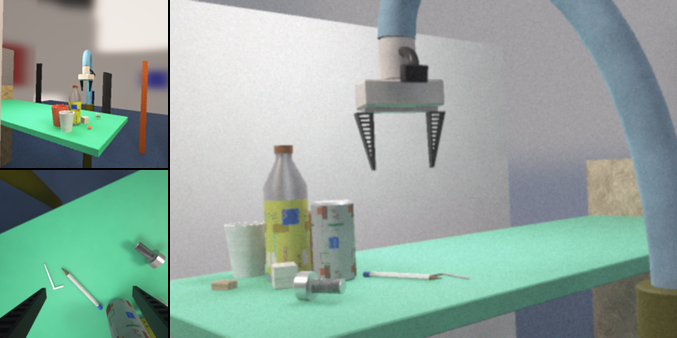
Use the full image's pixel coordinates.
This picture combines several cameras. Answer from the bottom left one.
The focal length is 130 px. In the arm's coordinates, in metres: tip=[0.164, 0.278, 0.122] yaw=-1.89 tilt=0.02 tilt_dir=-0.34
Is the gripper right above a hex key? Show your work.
Hex key: at (50, 279)
Where the gripper would land: (88, 254)
Offset right in the image: about -0.088 m
Offset up in the image: about -0.056 m
Image right, in the arm's axes = (cos(yaw), sin(yaw)) = (cos(-1.89), sin(-1.89)) = (-0.314, -0.949)
Image up, in the arm's axes = (-sin(yaw), cos(yaw)) = (0.949, -0.314)
Move = offset right * image right + offset up * image up = -0.088 * (-0.314, -0.949) + (-0.056) * (0.949, -0.314) = (-0.026, 0.101) m
Goal = tip + move = (0.164, 0.278) + (-0.026, 0.101) = (0.138, 0.379) m
Distance to move = sqrt((-0.026)^2 + 0.101^2) = 0.104 m
Lined up (within 0.02 m)? 0.104 >= 0.02, so no
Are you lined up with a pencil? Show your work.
Pencil: at (83, 289)
Where the gripper would land: (88, 254)
Offset right in the image: about -0.014 m
Offset up in the image: about -0.082 m
Image right, in the arm's axes = (cos(yaw), sin(yaw)) = (cos(-1.89), sin(-1.89)) = (-0.314, -0.949)
Image up, in the arm's axes = (-sin(yaw), cos(yaw)) = (0.949, -0.314)
Move = offset right * image right + offset up * image up = -0.014 * (-0.314, -0.949) + (-0.082) * (0.949, -0.314) = (-0.073, 0.039) m
Goal = tip + move = (0.164, 0.278) + (-0.073, 0.039) = (0.091, 0.317) m
Distance to move = sqrt((-0.073)^2 + 0.039^2) = 0.083 m
Lined up (within 0.02 m)? 0.083 >= 0.02, so no
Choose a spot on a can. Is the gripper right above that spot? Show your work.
Can: at (124, 320)
Where the gripper would land: (88, 254)
Offset right in the image: about 0.065 m
Offset up in the image: about -0.109 m
Image right, in the arm's axes = (cos(yaw), sin(yaw)) = (cos(-1.89), sin(-1.89)) = (-0.314, -0.949)
Image up, in the arm's axes = (-sin(yaw), cos(yaw)) = (0.949, -0.314)
Move = offset right * image right + offset up * image up = 0.065 * (-0.314, -0.949) + (-0.109) * (0.949, -0.314) = (-0.124, -0.027) m
Goal = tip + move = (0.164, 0.278) + (-0.124, -0.027) = (0.040, 0.251) m
Distance to move = sqrt((-0.124)^2 + (-0.027)^2) = 0.127 m
Lined up (within 0.02 m)? 0.127 >= 0.02, so no
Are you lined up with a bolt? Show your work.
Bolt: at (151, 256)
Where the gripper would land: (88, 254)
Offset right in the image: about 0.127 m
Offset up in the image: about 0.000 m
Image right, in the arm's axes = (cos(yaw), sin(yaw)) = (cos(-1.89), sin(-1.89)) = (-0.314, -0.949)
Image up, in the arm's axes = (-sin(yaw), cos(yaw)) = (0.949, -0.314)
Move = offset right * image right + offset up * image up = 0.127 * (-0.314, -0.949) + 0.000 * (0.949, -0.314) = (-0.040, -0.121) m
Goal = tip + move = (0.164, 0.278) + (-0.040, -0.121) = (0.124, 0.157) m
Distance to move = sqrt((-0.040)^2 + (-0.121)^2) = 0.127 m
Lined up (within 0.02 m)? 0.127 >= 0.02, so no
